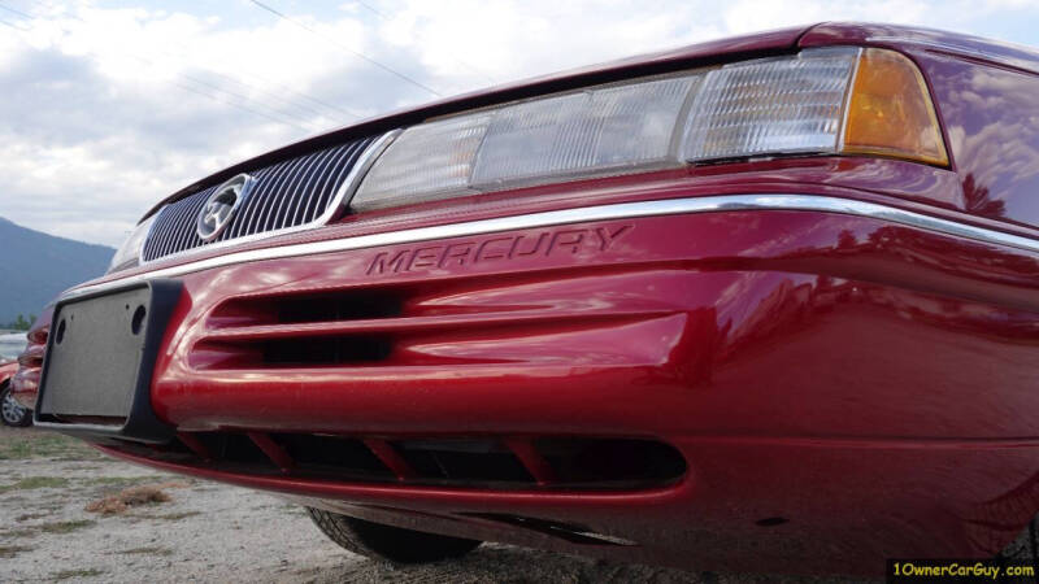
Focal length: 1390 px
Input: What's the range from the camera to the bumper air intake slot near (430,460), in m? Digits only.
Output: 1.595
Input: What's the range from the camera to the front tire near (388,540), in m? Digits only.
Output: 2.259
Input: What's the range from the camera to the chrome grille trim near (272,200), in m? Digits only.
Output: 1.860
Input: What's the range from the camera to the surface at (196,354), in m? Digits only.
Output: 1.631
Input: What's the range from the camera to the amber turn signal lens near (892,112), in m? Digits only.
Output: 1.425
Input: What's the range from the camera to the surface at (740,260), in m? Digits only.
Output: 1.320
